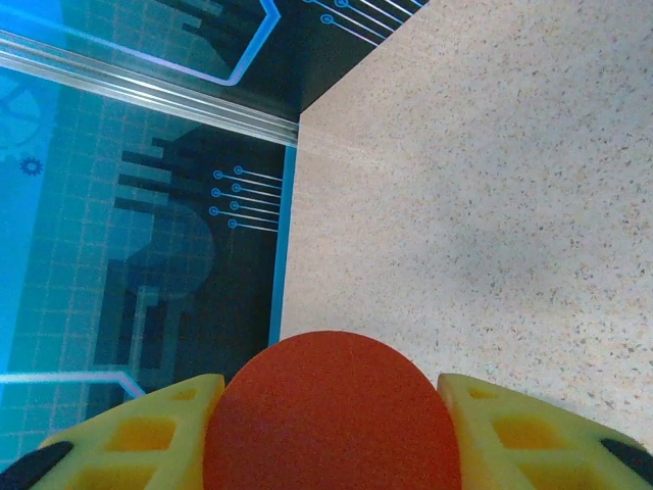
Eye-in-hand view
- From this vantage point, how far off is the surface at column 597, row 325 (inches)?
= 10.6
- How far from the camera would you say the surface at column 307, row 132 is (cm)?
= 75.2
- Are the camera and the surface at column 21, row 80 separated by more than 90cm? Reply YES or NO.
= NO
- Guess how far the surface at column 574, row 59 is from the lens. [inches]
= 12.2
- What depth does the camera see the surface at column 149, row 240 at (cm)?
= 70.8
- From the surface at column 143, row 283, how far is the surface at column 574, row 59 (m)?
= 0.678
